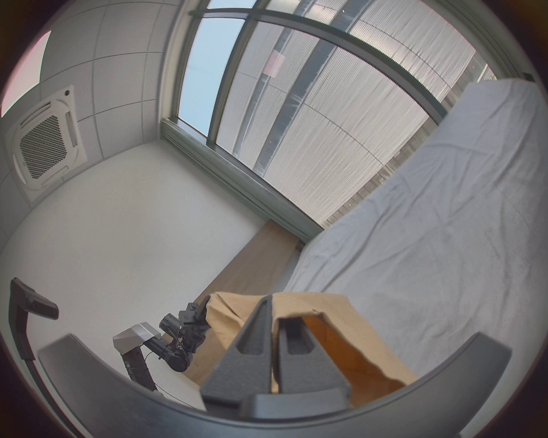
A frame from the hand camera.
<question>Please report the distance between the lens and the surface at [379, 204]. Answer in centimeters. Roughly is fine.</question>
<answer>73 centimeters.</answer>
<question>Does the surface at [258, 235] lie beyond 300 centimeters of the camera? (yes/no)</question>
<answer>No.</answer>
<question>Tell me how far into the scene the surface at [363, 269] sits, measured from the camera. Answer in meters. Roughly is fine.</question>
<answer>0.53 meters.</answer>
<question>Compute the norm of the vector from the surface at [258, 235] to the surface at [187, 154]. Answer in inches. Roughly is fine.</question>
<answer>54 inches.</answer>
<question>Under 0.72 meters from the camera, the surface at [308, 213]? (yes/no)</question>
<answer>No.</answer>
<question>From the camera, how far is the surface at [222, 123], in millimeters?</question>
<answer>1441 millimeters.</answer>
